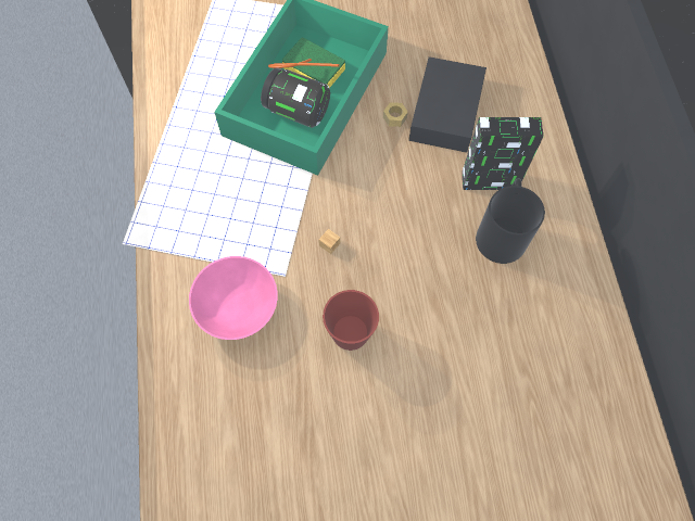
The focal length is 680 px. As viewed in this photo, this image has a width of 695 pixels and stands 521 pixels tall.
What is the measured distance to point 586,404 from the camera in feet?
3.493

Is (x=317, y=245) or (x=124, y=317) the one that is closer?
(x=317, y=245)

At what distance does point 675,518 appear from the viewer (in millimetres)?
1002

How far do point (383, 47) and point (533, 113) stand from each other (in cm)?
30.5

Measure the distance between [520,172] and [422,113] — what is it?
20.2cm

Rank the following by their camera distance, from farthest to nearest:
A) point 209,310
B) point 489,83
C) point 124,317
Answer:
point 124,317, point 489,83, point 209,310

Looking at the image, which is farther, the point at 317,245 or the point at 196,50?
the point at 196,50

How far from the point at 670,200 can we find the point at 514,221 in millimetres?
256

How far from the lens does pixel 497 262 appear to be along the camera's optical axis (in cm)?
115.3

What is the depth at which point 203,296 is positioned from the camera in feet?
3.643

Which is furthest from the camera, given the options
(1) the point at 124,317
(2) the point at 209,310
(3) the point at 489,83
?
(1) the point at 124,317

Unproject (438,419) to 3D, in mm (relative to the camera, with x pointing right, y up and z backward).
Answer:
(139, -244, -1053)

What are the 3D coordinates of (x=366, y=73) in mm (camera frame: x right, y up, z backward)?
(34, 342, -1246)

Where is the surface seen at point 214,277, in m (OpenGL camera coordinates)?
(-0.221, -0.028, -1.121)

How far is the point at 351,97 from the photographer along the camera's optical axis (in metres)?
1.214

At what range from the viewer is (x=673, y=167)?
97.5 cm

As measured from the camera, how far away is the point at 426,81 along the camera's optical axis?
1.243 meters

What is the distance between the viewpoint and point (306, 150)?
1.156 meters

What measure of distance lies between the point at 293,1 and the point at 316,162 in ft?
1.133

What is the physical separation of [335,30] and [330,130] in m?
0.262

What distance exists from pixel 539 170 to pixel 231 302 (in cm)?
58.8

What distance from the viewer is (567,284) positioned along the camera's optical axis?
3.746 ft
